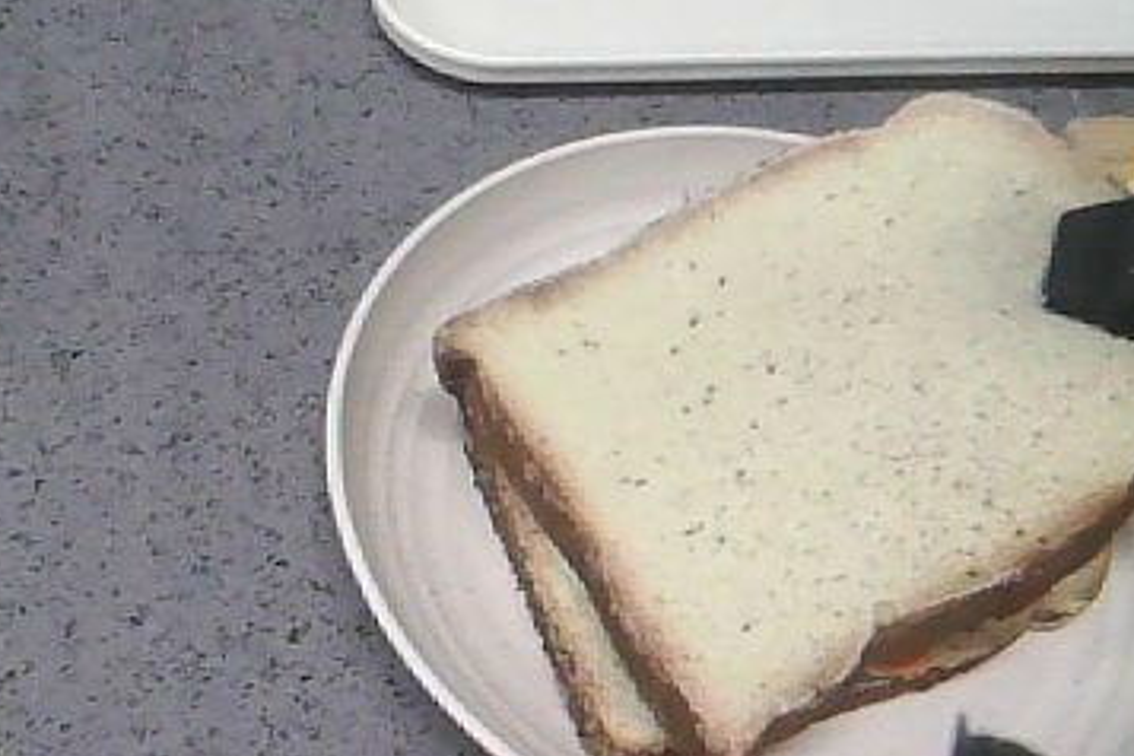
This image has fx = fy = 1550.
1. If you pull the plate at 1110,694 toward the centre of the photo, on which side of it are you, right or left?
Left.
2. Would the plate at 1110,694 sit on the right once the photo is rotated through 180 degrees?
No.
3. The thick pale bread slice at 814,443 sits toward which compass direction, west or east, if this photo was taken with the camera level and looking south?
West.
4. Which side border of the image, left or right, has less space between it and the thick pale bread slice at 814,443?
Right.
